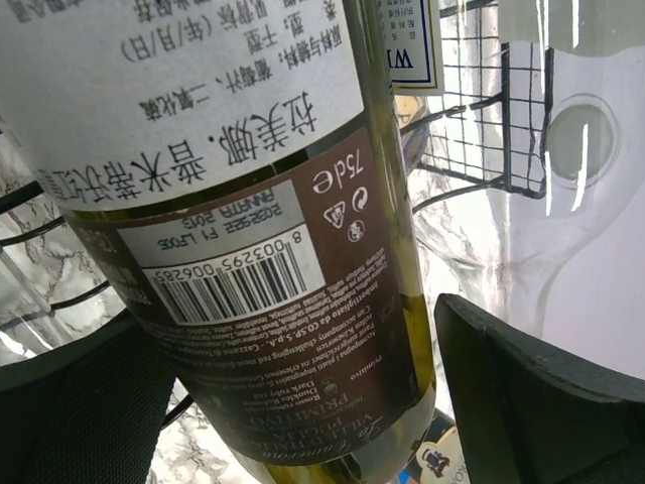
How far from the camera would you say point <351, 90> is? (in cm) 6.9
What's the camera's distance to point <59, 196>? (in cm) 7.0
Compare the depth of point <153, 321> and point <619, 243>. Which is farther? point <619, 243>
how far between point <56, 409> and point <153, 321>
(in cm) 2.2
